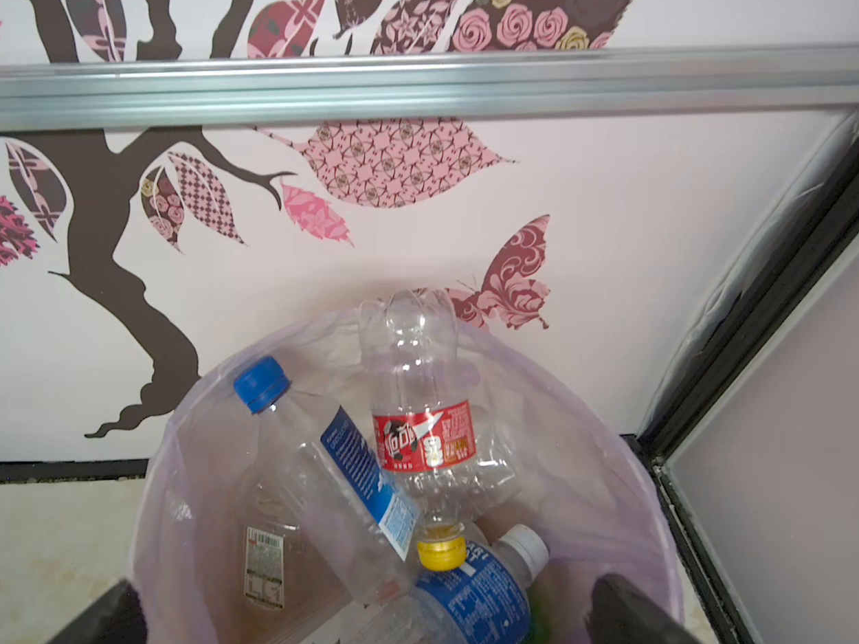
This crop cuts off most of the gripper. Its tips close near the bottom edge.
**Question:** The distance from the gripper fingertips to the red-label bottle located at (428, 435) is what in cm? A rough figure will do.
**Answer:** 18 cm.

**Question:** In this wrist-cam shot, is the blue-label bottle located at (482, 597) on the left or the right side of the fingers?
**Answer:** Right.

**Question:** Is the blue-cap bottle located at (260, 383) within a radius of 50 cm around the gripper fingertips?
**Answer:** Yep.

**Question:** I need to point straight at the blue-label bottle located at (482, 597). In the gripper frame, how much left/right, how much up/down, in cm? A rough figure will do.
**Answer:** 7 cm right, then 16 cm down.

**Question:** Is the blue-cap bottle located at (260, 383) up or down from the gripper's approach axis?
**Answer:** Down.

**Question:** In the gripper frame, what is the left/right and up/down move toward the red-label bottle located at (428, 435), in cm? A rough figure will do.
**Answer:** 3 cm right, then 8 cm down.

